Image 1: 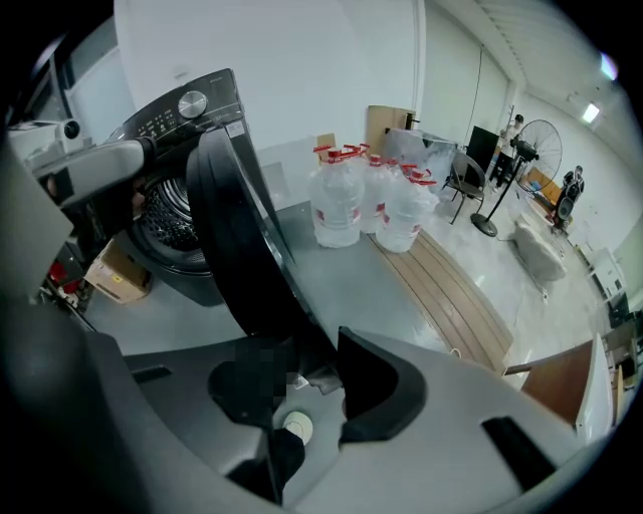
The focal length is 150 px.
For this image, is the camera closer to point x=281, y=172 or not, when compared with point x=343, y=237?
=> Nope.
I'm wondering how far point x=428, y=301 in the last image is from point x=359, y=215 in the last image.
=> 643 millimeters.
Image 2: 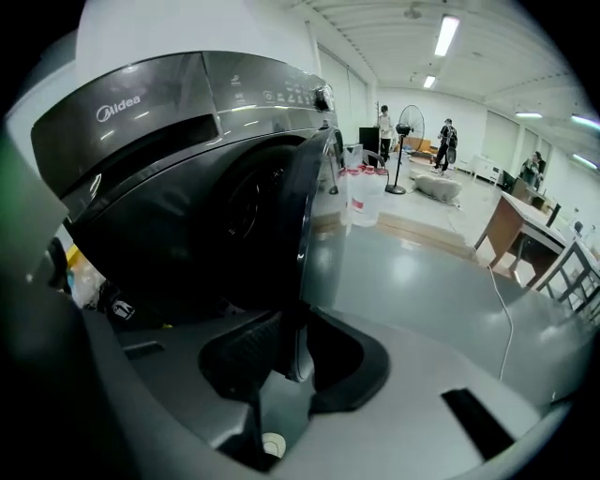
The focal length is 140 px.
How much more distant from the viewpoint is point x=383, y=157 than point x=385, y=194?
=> 1285 millimeters.
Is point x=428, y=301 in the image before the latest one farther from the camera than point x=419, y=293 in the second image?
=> Yep.
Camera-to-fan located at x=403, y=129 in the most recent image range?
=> 1587 millimeters.
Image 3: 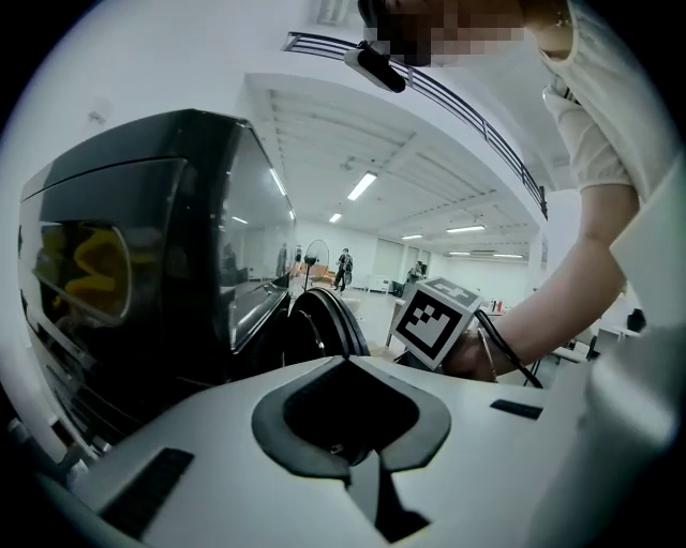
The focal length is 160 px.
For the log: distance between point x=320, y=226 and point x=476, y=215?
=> 4769 millimeters.
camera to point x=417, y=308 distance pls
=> 172 millimeters.
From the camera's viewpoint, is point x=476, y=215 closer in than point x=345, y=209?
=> Yep.
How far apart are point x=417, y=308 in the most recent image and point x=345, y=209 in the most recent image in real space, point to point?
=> 5363 millimeters.
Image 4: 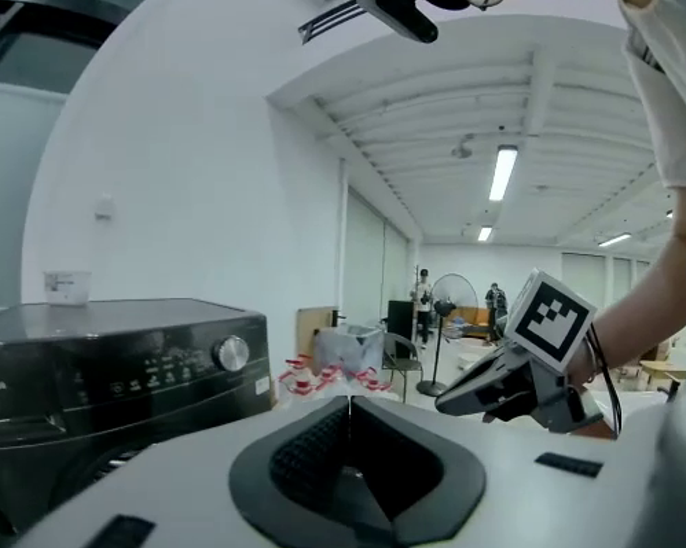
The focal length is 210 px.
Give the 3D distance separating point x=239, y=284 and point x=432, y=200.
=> 3656 millimeters.
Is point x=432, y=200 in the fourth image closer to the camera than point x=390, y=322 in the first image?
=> Nope.
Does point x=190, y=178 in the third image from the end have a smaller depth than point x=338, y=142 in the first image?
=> Yep.
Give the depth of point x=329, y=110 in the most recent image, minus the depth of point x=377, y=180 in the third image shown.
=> -1333 millimeters.
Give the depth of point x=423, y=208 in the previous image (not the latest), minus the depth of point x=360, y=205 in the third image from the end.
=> 2851 millimeters.
